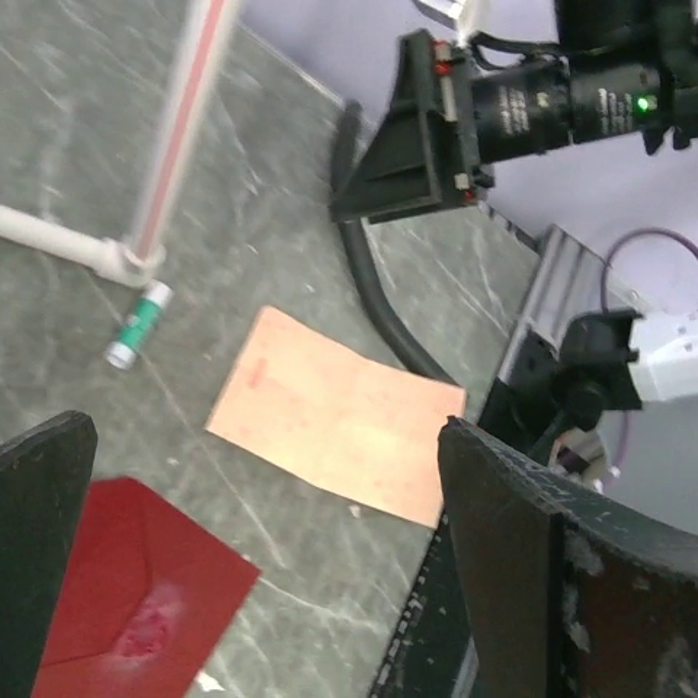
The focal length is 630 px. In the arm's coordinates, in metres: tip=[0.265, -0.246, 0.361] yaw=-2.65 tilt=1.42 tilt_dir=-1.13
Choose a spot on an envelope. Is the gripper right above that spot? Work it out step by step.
Envelope: pixel (160, 582)
Going straight down, the gripper lands at: (104, 610)
Offset right in the image ≈ 0.036 m
Offset up in the image ≈ 0.021 m
Image right, in the arm's axes = (cos(yaw), sin(yaw)) = (cos(-2.65), sin(-2.65)) = (-0.882, -0.472)
Image up, in the arm's axes = (-sin(yaw), cos(yaw)) = (0.472, -0.882)
Move = offset right × image right + offset up × image up = 0.036 × (-0.882, -0.472) + 0.021 × (0.472, -0.882) = (-0.022, -0.036) m
New position = tip + move = (0.265, -0.246) + (-0.022, -0.036) = (0.243, -0.282) m
Distance to move = √((-0.022)² + (-0.036)²) = 0.042 m
Lined up (within 0.02 m)? 0.042 ≥ 0.02, so no
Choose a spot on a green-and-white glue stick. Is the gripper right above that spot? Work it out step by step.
Green-and-white glue stick: pixel (143, 319)
Going straight down, the gripper lands at: (104, 610)
Offset right in the image ≈ -0.006 m, after correcting for the viewing angle (in raw pixels, the point is right of the landing spot)
Offset up in the image ≈ 0.222 m
Image right, in the arm's axes = (cos(yaw), sin(yaw)) = (cos(-2.65), sin(-2.65)) = (-0.882, -0.472)
Image up, in the arm's axes = (-sin(yaw), cos(yaw)) = (0.472, -0.882)
Move = offset right × image right + offset up × image up = -0.006 × (-0.882, -0.472) + 0.222 × (0.472, -0.882) = (0.110, -0.193) m
New position = tip + move = (0.265, -0.246) + (0.110, -0.193) = (0.375, -0.439) m
Distance to move = √(0.110² + (-0.193)²) = 0.222 m
Lined up (within 0.02 m)? 0.222 ≥ 0.02, so no
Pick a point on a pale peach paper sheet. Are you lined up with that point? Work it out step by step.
Pale peach paper sheet: pixel (335, 415)
Going straight down, the gripper lands at: (104, 610)
Offset right in the image ≈ 0.176 m
Offset up in the image ≈ 0.177 m
Image right, in the arm's axes = (cos(yaw), sin(yaw)) = (cos(-2.65), sin(-2.65)) = (-0.882, -0.472)
Image up, in the arm's axes = (-sin(yaw), cos(yaw)) = (0.472, -0.882)
Move = offset right × image right + offset up × image up = 0.176 × (-0.882, -0.472) + 0.177 × (0.472, -0.882) = (-0.072, -0.239) m
New position = tip + move = (0.265, -0.246) + (-0.072, -0.239) = (0.193, -0.485) m
Distance to move = √((-0.072)² + (-0.239)²) = 0.250 m
Lined up (within 0.02 m)? 0.250 ≥ 0.02, so no
